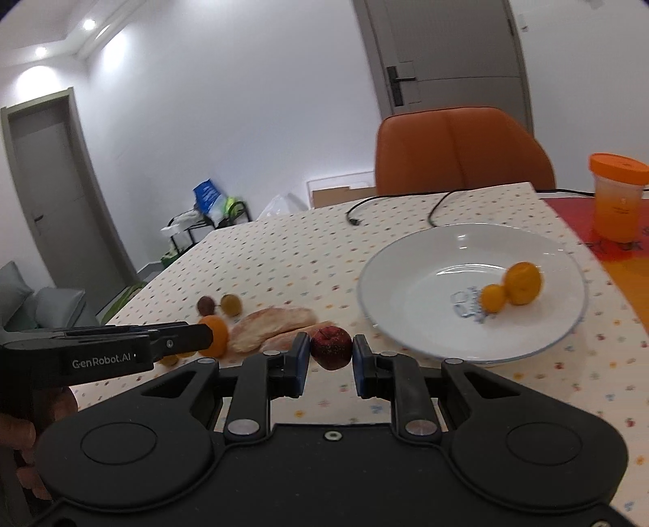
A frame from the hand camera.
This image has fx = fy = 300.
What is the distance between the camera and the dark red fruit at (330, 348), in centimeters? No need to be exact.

around 13 cm

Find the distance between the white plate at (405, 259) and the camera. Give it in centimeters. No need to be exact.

around 31 cm

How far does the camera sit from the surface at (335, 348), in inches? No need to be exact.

around 5 in

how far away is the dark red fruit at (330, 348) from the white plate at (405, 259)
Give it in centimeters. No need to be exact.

around 21 cm

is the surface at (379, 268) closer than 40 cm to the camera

yes

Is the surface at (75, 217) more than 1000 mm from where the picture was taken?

yes

